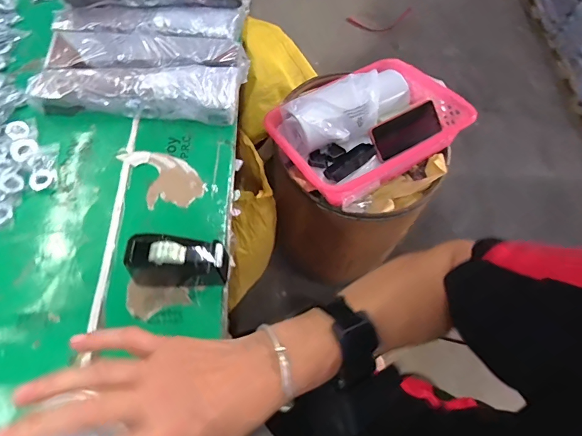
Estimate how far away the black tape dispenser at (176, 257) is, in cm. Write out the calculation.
Edges: (123, 259), (229, 261)
Physical span: about 12.8 cm
Apparent span = sqrt((229 - 123)^2 + (261 - 259)^2) = 106 px
Focal length: about 400 px
Depth = focal length * physical span / apparent span = 400 * 12.8 / 106 = 48.3 cm
